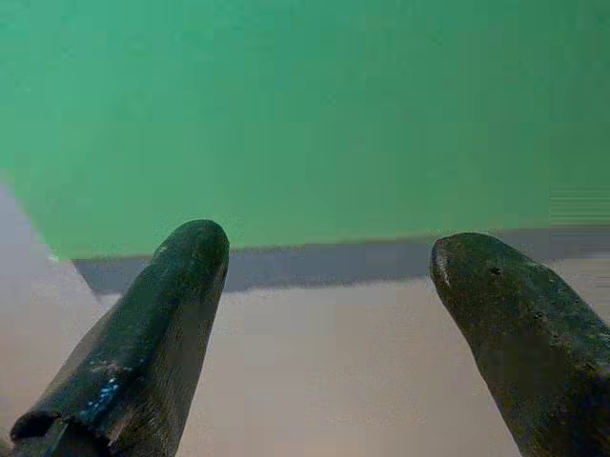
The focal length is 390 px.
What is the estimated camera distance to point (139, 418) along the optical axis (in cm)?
5.7

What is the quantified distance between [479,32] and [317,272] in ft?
0.704

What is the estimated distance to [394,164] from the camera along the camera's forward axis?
0.270 meters

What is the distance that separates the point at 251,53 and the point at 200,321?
0.206 m

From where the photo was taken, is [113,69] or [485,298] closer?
[485,298]

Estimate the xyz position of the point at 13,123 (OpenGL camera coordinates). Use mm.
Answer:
(-217, 75, -287)

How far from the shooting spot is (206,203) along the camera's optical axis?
1.008 feet

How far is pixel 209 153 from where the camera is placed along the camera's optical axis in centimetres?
28.2

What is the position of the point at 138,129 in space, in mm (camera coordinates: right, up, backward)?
(-120, 69, -277)

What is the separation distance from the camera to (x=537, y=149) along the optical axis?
252mm

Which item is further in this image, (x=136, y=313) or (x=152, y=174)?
(x=152, y=174)

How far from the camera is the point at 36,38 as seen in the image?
25.0cm

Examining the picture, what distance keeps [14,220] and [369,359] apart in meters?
0.365

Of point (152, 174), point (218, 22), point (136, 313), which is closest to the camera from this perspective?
point (136, 313)

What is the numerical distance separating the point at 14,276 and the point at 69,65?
25.5 centimetres

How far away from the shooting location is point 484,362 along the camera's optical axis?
84mm

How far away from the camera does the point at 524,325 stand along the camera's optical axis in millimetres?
69

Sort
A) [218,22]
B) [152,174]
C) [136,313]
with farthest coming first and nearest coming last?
[152,174], [218,22], [136,313]

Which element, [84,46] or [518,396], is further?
[84,46]

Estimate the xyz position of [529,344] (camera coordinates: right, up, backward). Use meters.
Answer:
(0.040, -0.021, -0.068)

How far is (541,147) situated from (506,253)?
214mm

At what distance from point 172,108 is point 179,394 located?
0.774 ft

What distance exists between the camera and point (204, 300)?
0.079 meters
